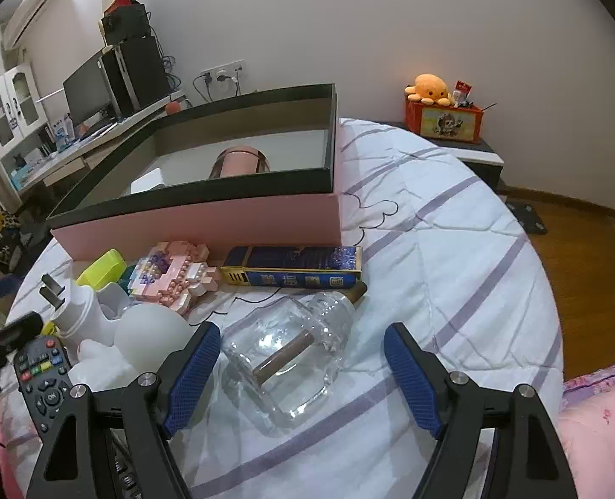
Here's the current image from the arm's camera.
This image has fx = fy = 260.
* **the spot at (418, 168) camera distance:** 8 inches.
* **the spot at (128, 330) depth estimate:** 4 inches.
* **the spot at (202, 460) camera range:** 3 inches.
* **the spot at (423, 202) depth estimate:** 7 inches.
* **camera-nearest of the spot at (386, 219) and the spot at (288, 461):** The spot at (288, 461).
